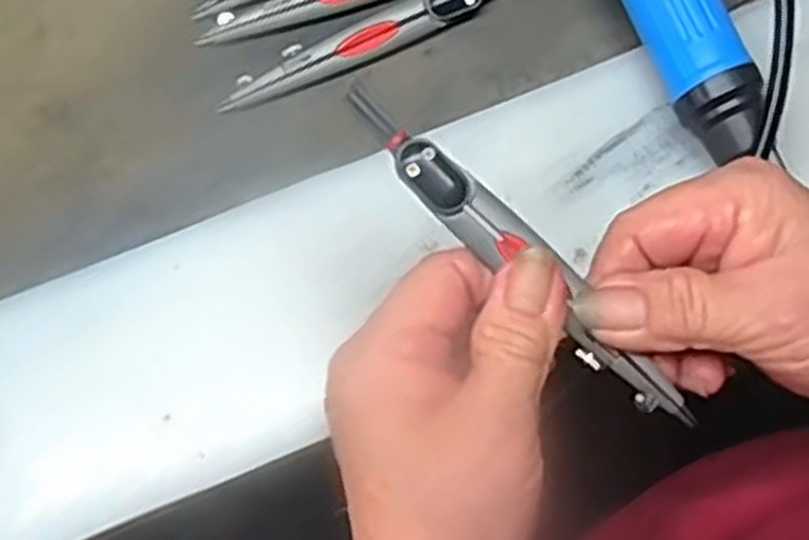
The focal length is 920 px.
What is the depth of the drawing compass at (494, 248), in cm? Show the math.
Endpoints: (348, 94), (693, 423)
True size ≈ 13.4 cm
Size in the image = √((693 − 348)² + (423 − 94)²) = 477 px
Depth = focal length × true size ÷ size in the image = 920 × 13.4 ÷ 477 = 25.8 cm
